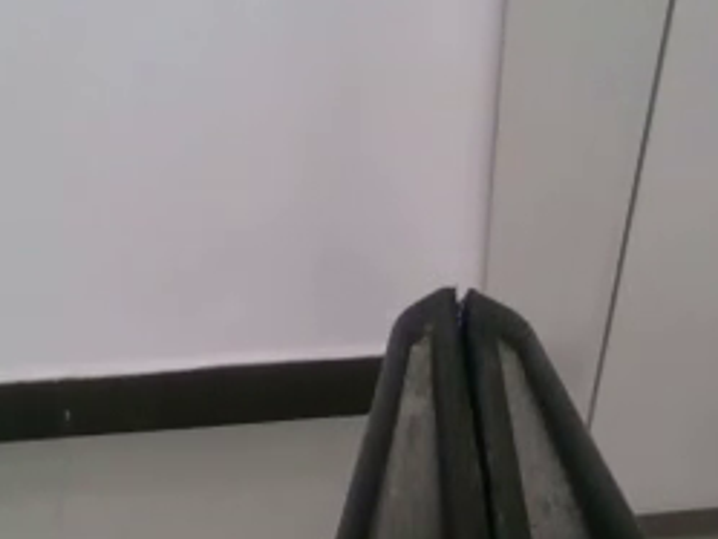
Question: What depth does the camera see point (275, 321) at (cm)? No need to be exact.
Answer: 70 centimetres

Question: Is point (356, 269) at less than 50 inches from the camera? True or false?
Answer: true

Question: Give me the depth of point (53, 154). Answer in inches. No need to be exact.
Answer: 24 inches

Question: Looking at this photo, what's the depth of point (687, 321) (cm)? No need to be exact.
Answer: 46 centimetres

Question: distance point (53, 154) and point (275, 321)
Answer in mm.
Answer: 195 millimetres

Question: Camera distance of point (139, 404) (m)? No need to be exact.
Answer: 0.72 metres

